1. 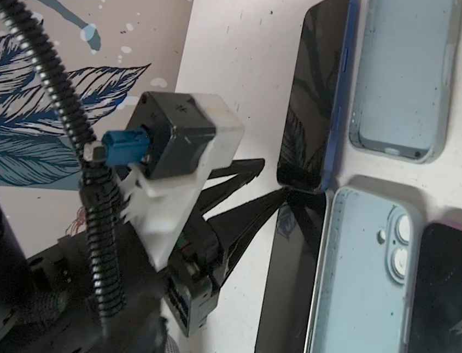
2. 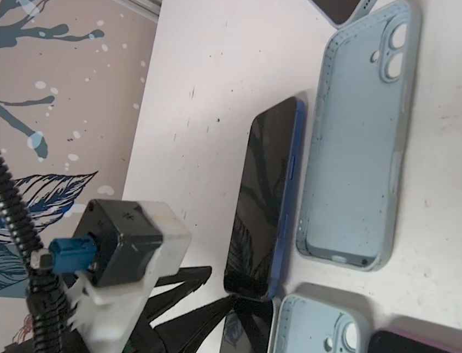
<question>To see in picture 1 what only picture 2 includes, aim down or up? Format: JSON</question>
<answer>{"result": "up"}</answer>
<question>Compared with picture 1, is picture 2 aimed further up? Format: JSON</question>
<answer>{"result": "yes"}</answer>
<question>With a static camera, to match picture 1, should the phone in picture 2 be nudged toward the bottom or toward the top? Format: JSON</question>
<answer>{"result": "toward the top"}</answer>
